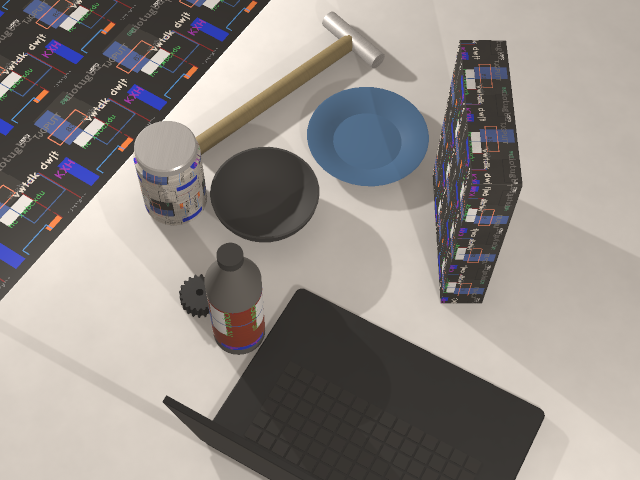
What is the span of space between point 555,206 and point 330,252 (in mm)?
320

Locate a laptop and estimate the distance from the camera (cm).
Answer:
(362,407), 124.3 cm

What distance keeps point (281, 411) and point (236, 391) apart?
61mm

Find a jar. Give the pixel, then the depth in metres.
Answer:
(170,172), 1.273 metres

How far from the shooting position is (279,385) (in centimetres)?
125.6

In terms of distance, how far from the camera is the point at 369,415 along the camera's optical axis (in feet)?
4.062

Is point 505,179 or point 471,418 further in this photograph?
point 471,418

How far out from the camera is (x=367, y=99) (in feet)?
4.856

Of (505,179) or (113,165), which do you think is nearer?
(505,179)

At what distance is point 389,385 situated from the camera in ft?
4.131

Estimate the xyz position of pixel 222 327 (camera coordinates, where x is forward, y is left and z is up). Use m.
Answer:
(1.228, 0.117, -0.105)

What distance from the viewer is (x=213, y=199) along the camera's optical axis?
1.354 m

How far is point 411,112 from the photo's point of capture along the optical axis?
1466 millimetres

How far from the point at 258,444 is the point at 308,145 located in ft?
1.432

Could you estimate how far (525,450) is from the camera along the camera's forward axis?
48.04 inches

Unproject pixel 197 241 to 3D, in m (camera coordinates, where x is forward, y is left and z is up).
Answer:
(1.371, 0.165, -0.002)

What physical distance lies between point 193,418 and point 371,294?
0.389 metres

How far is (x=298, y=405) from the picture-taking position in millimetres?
1243

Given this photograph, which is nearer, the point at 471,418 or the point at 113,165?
the point at 471,418
